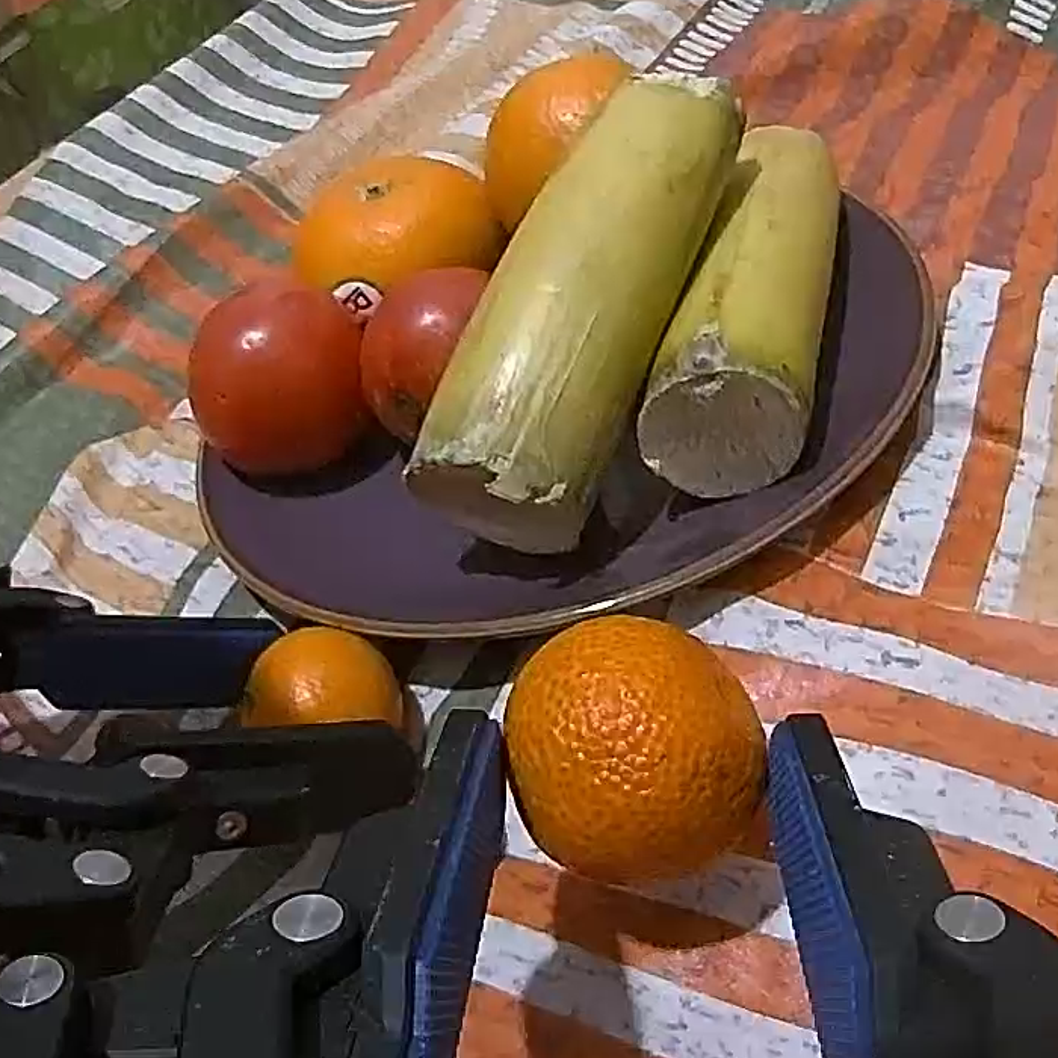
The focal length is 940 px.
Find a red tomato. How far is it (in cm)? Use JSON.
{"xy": [414, 330], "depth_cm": 20.4}
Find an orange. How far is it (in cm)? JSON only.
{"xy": [634, 745], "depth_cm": 11.2}
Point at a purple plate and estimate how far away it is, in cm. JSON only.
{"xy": [339, 547], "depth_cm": 21.1}
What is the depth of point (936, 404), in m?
0.20
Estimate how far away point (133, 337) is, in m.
0.32
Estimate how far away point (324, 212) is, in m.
0.25
